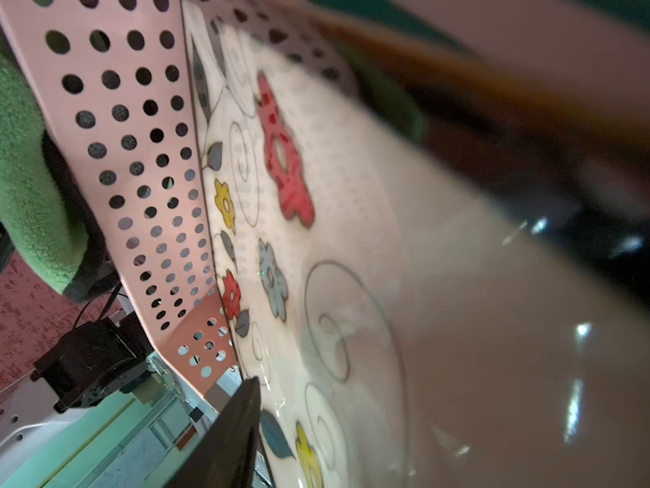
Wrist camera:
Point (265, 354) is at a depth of 7.0in.
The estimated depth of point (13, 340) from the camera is 20.9in.
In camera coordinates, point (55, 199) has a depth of 5.4in.
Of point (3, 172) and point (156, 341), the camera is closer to point (3, 172).
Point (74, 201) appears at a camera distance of 5.8in.
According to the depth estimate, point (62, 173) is 5.4in from the camera.
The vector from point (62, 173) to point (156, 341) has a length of 5.9in.
